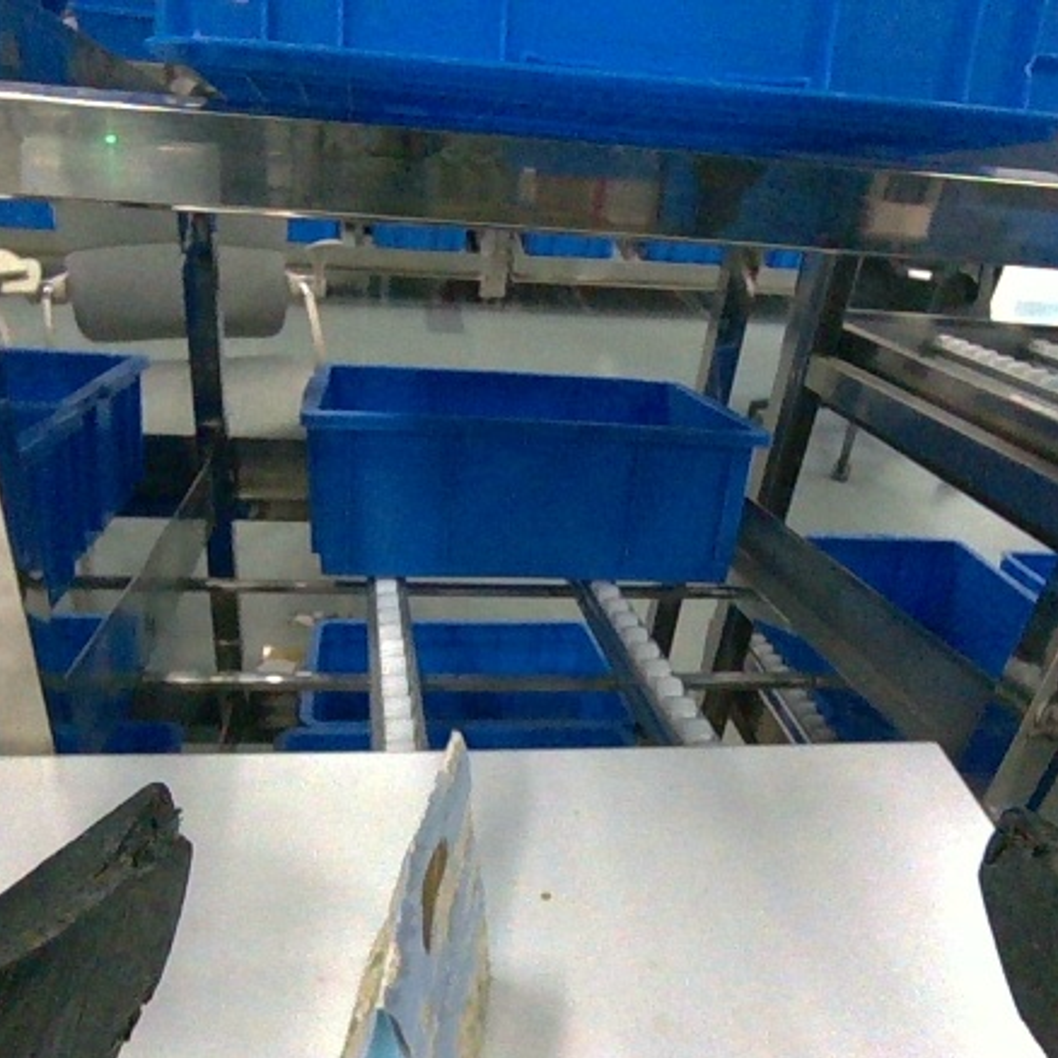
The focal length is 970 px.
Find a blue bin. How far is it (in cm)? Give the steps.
Position in the image: (445, 472)
Edge pixels: (310, 468), (745, 483)
Size in pixels = √((745 - 310)² + (483 - 468)²) = 435 px
Physical size ≈ 45.3 cm
Depth = focal length × physical size / size in pixels = 970 × 45.3 / 435 = 101.0 cm
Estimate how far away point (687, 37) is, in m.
0.392
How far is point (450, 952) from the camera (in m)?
0.358
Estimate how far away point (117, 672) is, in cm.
74.7
